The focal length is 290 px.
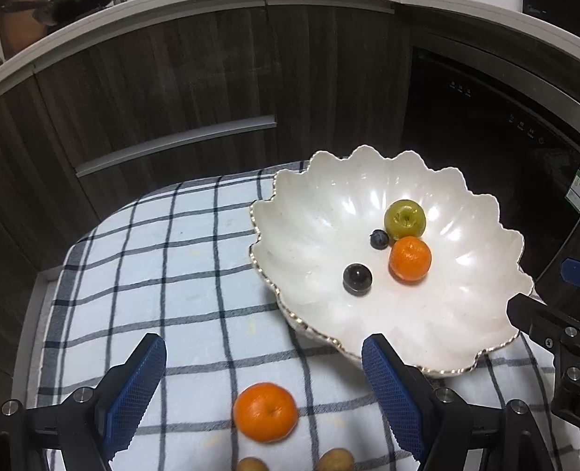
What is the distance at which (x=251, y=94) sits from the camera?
678mm

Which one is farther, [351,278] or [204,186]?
[204,186]

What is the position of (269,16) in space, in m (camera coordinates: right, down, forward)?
(-0.033, -0.531, 0.539)

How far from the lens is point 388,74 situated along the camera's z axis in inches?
28.55

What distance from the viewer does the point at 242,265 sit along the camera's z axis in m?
0.304

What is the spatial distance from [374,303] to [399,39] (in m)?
0.783

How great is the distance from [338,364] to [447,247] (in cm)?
19.1

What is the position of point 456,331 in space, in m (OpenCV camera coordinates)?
(0.159, 0.085, 0.225)

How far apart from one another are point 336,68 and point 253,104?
25.1 cm

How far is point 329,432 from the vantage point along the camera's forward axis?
0.182 meters

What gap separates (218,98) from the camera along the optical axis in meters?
0.656

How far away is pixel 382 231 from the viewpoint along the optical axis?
0.307m

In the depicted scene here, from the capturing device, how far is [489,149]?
0.515 metres

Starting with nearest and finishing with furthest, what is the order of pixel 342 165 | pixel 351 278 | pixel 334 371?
pixel 334 371 → pixel 351 278 → pixel 342 165

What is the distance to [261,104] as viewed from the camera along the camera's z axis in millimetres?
704

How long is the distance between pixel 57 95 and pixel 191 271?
2.091 feet

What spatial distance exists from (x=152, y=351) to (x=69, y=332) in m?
0.242

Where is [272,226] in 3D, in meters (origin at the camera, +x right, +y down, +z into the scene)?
(-0.018, -0.009, 0.283)

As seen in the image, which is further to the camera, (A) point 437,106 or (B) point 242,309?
(A) point 437,106

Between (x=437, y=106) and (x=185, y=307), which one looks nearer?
(x=185, y=307)

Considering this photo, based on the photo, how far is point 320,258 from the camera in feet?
0.996

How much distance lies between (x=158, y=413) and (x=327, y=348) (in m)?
0.159

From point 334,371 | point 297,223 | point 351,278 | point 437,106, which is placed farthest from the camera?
point 437,106
